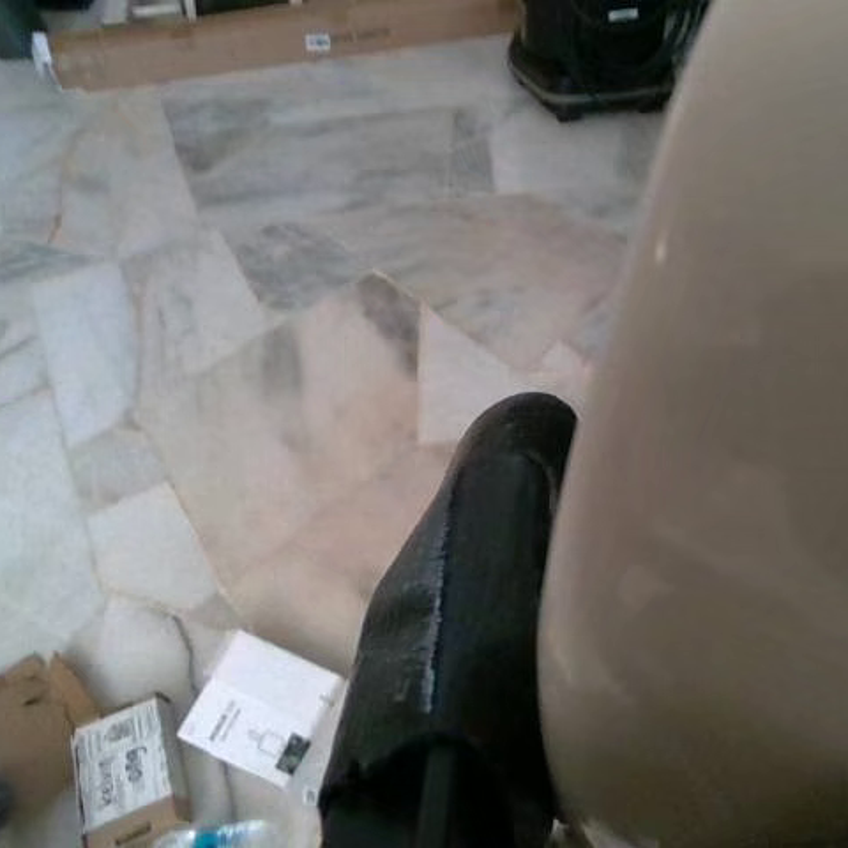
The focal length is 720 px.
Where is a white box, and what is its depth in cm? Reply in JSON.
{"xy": [267, 718], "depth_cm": 67.4}
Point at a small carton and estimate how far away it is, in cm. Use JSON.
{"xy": [124, 778], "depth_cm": 64.2}
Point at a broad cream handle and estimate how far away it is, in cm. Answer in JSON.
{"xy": [832, 461], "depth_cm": 5.3}
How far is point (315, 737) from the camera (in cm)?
67.1
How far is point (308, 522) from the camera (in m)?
0.84
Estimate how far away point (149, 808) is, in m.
0.63
